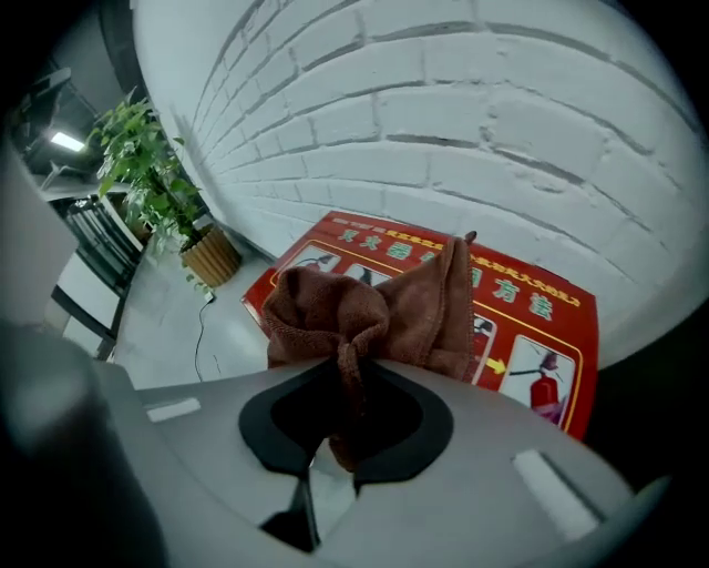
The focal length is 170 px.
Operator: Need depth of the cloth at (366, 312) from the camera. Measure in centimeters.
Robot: 11.1 centimetres
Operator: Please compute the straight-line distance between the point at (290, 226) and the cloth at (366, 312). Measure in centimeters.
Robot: 50.2 centimetres
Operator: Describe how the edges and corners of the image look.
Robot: dark and curved, like a fisheye view
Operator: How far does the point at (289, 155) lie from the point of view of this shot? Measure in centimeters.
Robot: 28.5 centimetres
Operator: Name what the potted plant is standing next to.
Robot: the white brick wall
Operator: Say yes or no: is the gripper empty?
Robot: no
